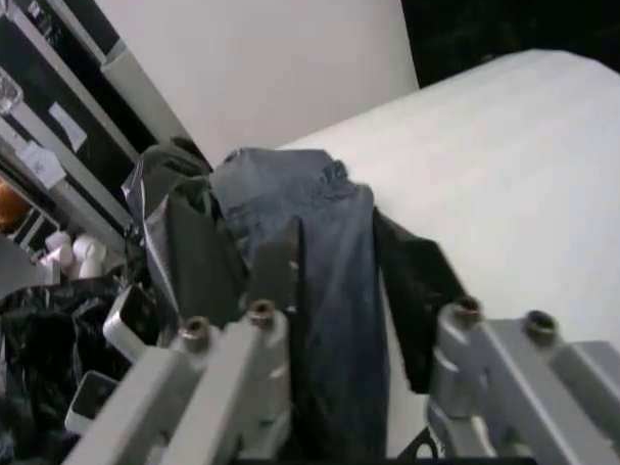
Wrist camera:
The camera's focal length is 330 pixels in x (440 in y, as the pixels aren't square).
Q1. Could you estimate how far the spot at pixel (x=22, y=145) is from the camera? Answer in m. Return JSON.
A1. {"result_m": 0.891}

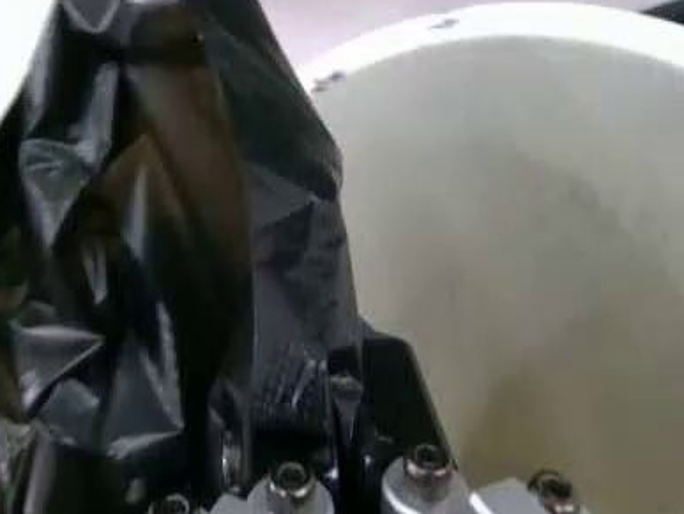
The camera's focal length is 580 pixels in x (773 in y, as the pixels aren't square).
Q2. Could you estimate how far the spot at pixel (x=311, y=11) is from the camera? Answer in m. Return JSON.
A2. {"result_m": 0.458}

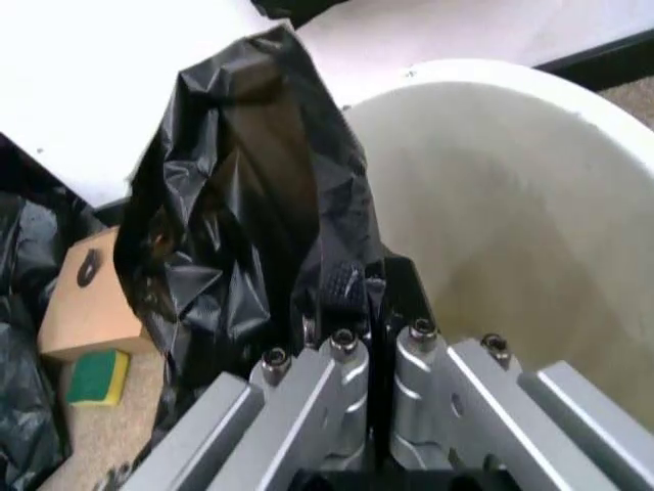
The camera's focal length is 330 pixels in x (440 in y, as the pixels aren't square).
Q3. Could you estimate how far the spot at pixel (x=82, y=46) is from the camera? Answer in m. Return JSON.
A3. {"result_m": 0.466}

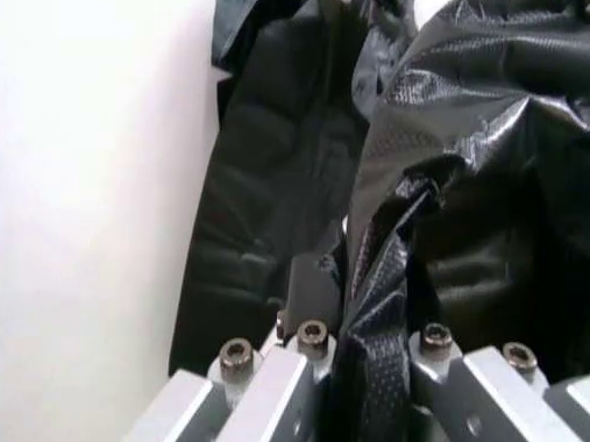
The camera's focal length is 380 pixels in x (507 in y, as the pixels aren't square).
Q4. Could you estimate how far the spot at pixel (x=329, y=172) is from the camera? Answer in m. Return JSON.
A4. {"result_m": 0.406}

